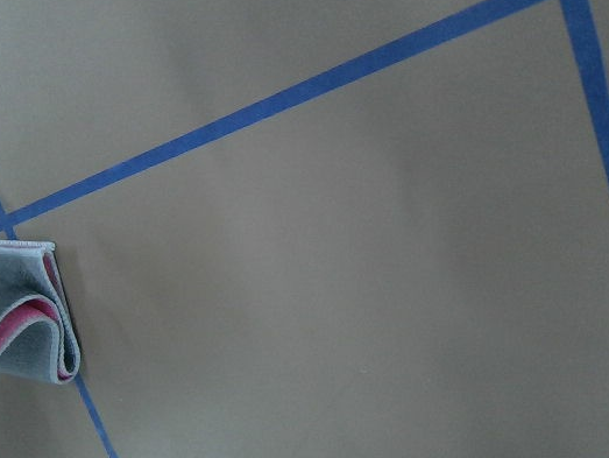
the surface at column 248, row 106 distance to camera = 11.9 inches
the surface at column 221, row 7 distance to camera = 11.5 inches
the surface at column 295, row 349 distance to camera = 13.3 inches
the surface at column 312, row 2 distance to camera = 10.7 inches
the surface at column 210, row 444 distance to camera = 15.3 inches
